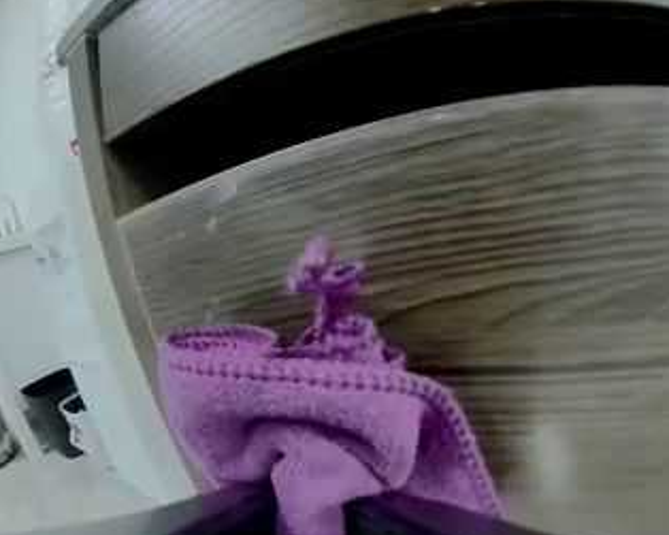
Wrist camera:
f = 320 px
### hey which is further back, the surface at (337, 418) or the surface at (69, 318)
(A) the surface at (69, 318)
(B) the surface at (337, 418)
(A) the surface at (69, 318)

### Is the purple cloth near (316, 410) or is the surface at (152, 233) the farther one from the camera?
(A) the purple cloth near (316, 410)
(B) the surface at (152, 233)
(B) the surface at (152, 233)

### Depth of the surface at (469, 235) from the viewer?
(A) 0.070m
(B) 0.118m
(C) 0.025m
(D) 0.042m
(A) 0.070m

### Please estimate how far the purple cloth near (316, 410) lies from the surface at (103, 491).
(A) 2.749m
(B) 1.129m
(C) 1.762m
(B) 1.129m

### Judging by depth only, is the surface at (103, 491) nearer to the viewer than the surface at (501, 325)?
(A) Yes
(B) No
(B) No

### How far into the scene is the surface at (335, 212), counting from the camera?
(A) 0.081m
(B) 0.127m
(A) 0.081m

